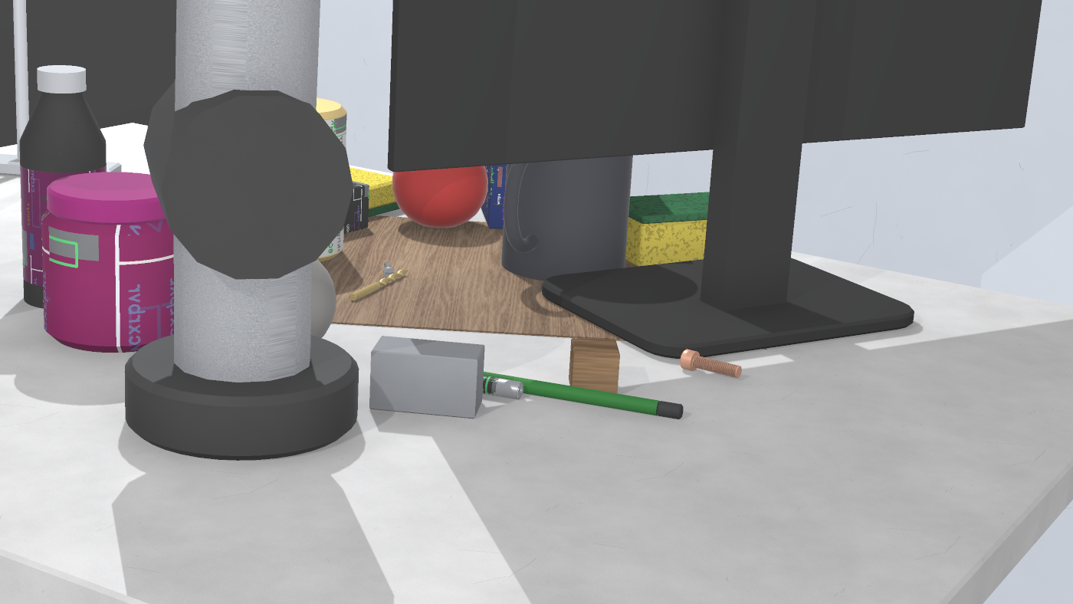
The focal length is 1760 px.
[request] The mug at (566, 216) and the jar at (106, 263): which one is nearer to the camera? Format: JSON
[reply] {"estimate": "jar"}
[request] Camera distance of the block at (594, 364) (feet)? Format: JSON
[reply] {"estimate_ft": 3.4}
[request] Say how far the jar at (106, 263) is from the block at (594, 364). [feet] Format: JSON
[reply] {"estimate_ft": 1.0}
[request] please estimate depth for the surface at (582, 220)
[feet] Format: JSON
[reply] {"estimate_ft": 4.1}
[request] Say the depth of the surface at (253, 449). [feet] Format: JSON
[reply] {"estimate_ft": 3.0}
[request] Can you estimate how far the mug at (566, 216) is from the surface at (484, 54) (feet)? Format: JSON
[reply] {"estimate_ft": 0.7}
